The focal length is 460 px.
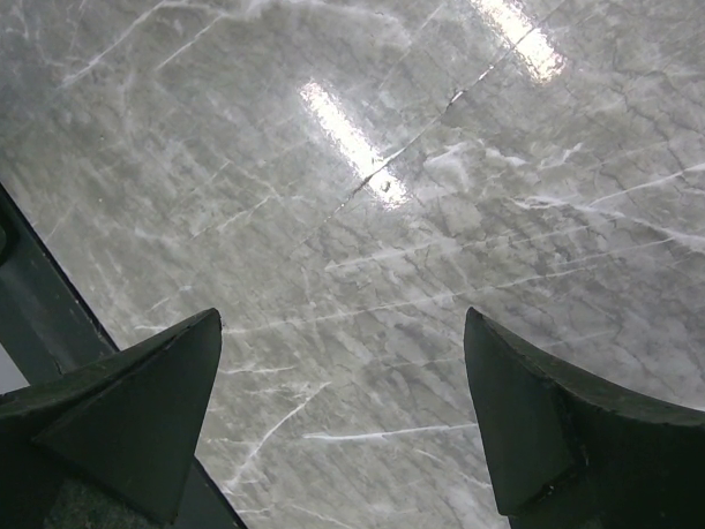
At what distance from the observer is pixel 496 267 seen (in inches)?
8.83

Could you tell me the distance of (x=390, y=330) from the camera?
25.6cm

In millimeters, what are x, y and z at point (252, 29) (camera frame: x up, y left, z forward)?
(129, 55, 248)

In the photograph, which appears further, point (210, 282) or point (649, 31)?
point (210, 282)

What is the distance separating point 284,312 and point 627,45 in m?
0.22

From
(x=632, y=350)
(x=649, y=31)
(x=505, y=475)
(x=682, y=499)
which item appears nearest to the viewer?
(x=682, y=499)

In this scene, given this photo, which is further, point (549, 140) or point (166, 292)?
point (166, 292)

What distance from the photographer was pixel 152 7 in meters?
0.27

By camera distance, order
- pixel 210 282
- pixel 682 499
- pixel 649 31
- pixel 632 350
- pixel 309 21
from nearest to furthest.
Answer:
pixel 682 499, pixel 649 31, pixel 632 350, pixel 309 21, pixel 210 282

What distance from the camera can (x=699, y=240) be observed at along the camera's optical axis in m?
0.19

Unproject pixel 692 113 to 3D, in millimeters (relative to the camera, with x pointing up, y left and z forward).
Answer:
(61, -136, 179)

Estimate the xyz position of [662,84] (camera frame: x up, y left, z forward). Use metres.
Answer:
(0.073, -0.126, 0.180)

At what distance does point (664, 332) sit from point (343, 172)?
172 mm

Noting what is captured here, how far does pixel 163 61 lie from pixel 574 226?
25.2 cm

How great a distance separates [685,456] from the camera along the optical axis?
0.05 m

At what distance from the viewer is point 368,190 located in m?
0.24

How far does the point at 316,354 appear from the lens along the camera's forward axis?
281 mm

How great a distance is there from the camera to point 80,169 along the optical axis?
1.080 feet

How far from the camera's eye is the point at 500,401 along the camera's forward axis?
0.364 ft

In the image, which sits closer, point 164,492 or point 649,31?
point 164,492

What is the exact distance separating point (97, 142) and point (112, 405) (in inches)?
11.37

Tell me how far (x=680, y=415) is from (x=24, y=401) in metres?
0.10

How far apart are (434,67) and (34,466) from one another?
0.692ft
